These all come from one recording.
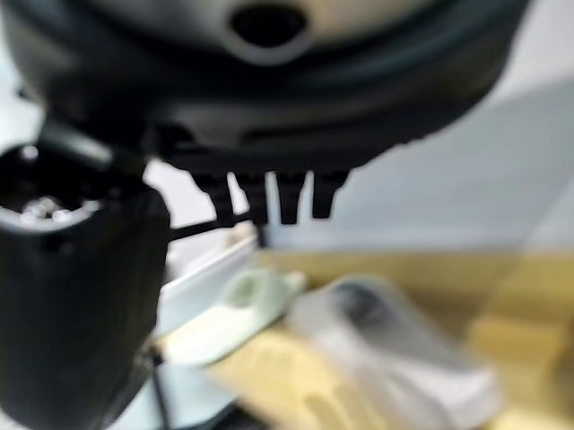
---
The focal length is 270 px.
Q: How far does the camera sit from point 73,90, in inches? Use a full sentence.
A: The depth of point 73,90 is 1.8 inches.
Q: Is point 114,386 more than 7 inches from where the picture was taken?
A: No.
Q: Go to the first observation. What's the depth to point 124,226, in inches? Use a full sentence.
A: The range from the camera to point 124,226 is 2.7 inches.
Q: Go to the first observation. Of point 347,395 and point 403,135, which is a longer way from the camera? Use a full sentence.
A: Looking at point 347,395 and point 403,135, the one further back is point 347,395.
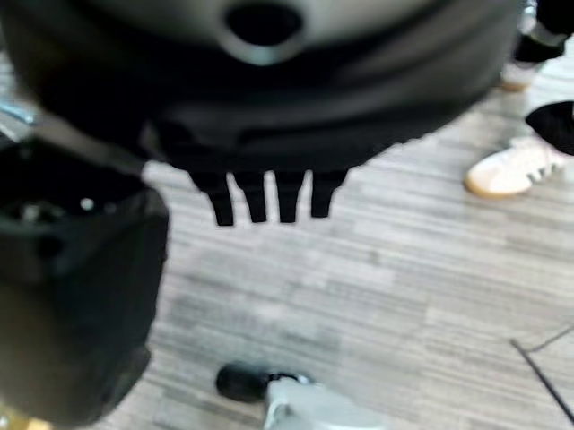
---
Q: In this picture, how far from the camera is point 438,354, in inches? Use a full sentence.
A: The image puts point 438,354 at a depth of 19.2 inches.
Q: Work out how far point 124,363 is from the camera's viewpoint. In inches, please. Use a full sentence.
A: The camera sees point 124,363 at a depth of 4.3 inches.
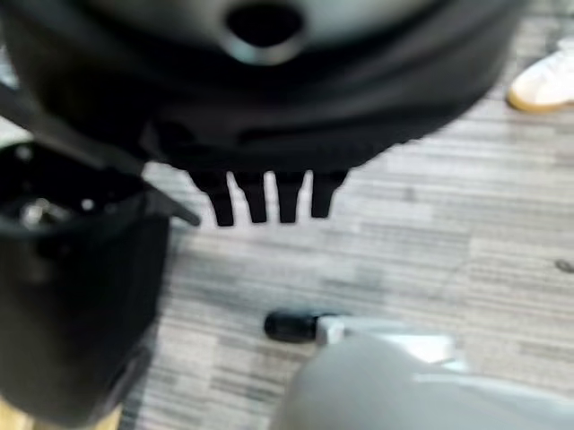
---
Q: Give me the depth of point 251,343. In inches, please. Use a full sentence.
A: Measured from the camera, point 251,343 is 21.0 inches away.
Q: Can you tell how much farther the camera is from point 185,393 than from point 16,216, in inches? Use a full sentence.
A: How much farther point 185,393 is than point 16,216 from the camera: 18.3 inches.
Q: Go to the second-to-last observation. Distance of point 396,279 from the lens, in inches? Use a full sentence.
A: The distance from the camera to point 396,279 is 21.5 inches.
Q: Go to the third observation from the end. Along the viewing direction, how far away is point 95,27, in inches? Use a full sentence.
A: The camera's distance to point 95,27 comes out to 1.5 inches.
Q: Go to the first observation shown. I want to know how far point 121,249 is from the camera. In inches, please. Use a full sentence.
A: From where the picture was taken, point 121,249 is about 2.7 inches away.
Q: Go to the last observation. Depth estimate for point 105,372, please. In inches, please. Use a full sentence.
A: Relative to the camera, point 105,372 sits at a depth of 3.6 inches.
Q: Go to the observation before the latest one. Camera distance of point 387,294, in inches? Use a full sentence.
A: The camera is separated from point 387,294 by 21.1 inches.
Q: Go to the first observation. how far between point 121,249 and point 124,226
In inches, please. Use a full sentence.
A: The distance from point 121,249 to point 124,226 is 0.2 inches.
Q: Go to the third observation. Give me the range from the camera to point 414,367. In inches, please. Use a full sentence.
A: Judging by eye, point 414,367 is 5.5 inches from the camera.
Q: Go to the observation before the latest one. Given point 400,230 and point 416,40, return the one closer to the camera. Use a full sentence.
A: Of point 400,230 and point 416,40, the shallower in depth is point 416,40.
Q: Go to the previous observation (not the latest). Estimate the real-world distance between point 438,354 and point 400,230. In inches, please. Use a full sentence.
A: The estimated distance from point 400,230 to point 438,354 is 9.8 inches.
